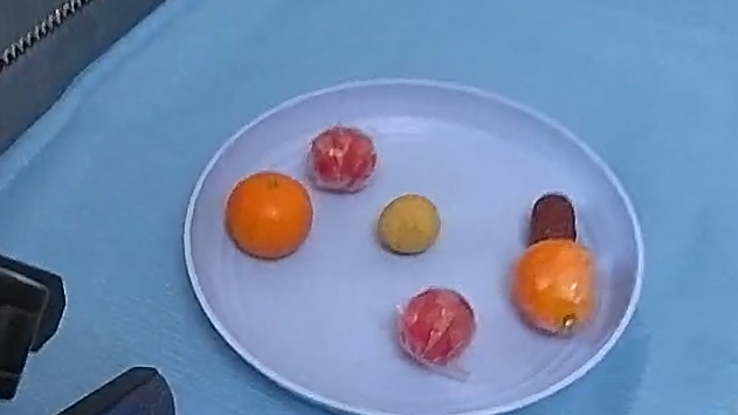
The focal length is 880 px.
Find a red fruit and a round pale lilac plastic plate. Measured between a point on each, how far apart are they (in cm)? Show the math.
Red fruit: at (436, 329), depth ≈ 34.0 cm
Round pale lilac plastic plate: at (312, 318), depth ≈ 36.3 cm
Difference in the image plane ≈ 5.3 cm
Depth difference = 36.3 - 34.0 = 2.3 cm
Straight-line distance = sqrt(difference in the image plane^2 + depth difference^2) = sqrt(5.3^2 + 2.3^2) = 5.8 cm
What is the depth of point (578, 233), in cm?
40.6
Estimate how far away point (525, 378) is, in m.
0.347
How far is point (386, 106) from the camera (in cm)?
44.7
